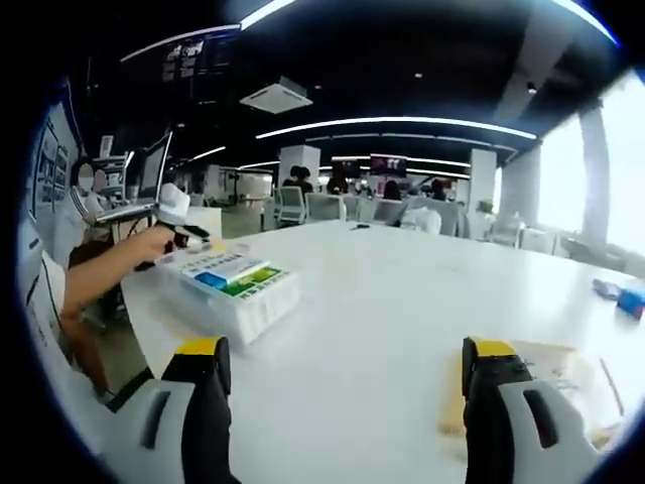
(1) Quick one: pixel (494, 336) or pixel (227, 212), which is farther out from the camera?
Solution: Pixel (227, 212).
(2) Quick one: pixel (519, 152) or pixel (519, 265), which is farther out from the camera?
Solution: Pixel (519, 152).
(3) Quick one: pixel (355, 105) or pixel (413, 215), which is farther out from the camera?
Solution: Pixel (355, 105).
(4) I'd like the distance from the camera to pixel (370, 88). In feet, please.
Solution: Roughly 9.3 feet.
(5) Could you tell me how far apart pixel (413, 215) and pixel (370, 88) really are in feet?
Solution: Roughly 9.0 feet.
